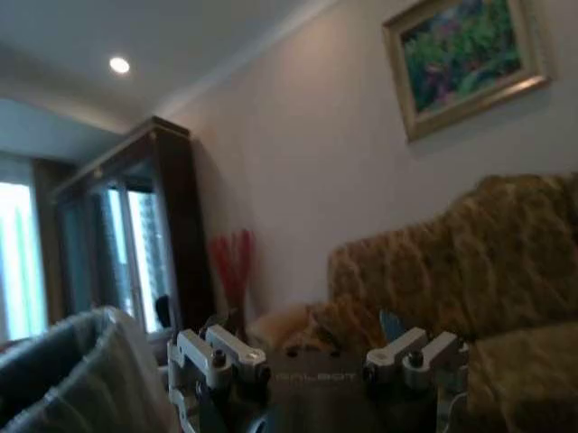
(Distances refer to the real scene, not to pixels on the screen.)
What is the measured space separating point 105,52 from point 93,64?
6.86 inches

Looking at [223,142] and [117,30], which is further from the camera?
[223,142]

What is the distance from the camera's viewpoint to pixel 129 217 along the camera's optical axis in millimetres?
2544

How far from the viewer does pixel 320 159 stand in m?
2.24

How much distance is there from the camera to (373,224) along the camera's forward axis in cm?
206.3

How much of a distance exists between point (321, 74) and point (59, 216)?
2869 mm

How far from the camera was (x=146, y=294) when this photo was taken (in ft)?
8.01

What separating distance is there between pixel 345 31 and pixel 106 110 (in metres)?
2.28

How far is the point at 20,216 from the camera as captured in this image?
2.92 metres

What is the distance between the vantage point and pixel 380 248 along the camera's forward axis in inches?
70.05

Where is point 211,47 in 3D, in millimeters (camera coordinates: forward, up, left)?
(2487, 1112, 684)

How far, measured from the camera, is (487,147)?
1799mm

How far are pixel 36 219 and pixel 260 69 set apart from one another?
2.53 metres

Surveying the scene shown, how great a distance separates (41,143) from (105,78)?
2.806 ft

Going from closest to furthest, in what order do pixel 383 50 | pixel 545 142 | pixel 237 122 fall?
pixel 545 142, pixel 383 50, pixel 237 122

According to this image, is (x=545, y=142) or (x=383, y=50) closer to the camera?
(x=545, y=142)

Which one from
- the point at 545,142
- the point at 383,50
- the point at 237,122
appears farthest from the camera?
the point at 237,122

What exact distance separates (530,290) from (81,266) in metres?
3.50

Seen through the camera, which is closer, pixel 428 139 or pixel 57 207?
pixel 428 139

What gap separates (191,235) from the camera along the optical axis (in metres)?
2.51

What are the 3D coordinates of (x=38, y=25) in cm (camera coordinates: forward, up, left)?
(200.1, 100.5, 173.4)

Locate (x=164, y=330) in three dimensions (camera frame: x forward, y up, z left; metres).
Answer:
(2.315, -0.643, 1.007)

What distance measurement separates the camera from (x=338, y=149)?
2.18m
